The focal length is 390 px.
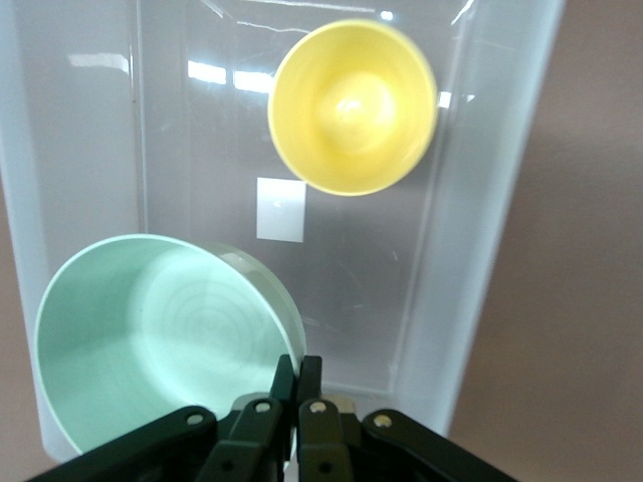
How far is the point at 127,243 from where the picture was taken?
0.157 meters

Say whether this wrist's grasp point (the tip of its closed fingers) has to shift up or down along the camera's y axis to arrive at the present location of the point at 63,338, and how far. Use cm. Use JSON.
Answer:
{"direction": "up", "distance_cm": 2.2}

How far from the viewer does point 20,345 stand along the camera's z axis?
352 millimetres

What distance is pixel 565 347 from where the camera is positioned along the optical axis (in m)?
0.294

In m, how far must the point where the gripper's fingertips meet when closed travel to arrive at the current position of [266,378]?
0.034

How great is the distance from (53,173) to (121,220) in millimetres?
70

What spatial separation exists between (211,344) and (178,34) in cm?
20.3

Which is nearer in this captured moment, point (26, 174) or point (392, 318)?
point (26, 174)

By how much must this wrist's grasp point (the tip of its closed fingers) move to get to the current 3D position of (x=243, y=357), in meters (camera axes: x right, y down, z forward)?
(-0.030, -0.006, 0.028)

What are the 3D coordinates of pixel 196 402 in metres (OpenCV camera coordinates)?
(-0.066, 0.081, 0.200)

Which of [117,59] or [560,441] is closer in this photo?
[117,59]

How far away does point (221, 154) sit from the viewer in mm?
278

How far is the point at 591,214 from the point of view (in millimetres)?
263

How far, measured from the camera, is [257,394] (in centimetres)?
19.2

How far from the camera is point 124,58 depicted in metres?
0.259

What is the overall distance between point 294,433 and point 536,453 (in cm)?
29.2

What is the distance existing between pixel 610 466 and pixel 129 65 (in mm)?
483

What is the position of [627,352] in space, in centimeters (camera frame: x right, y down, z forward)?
(22.8, 8.1, 29.0)

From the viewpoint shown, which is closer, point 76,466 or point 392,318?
point 76,466

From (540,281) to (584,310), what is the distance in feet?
0.134

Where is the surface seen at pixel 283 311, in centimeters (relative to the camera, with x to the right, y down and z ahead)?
(-1.6, 2.7, 15.7)

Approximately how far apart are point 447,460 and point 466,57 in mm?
233

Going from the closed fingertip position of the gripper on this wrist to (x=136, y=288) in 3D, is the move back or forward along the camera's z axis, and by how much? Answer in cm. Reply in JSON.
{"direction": "forward", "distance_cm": 2.2}

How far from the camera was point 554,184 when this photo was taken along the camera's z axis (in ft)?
0.854

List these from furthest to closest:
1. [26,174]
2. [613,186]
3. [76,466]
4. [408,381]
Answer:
[408,381], [613,186], [26,174], [76,466]

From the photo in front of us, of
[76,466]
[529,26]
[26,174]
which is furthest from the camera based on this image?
[529,26]

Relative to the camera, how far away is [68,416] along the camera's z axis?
0.170 meters
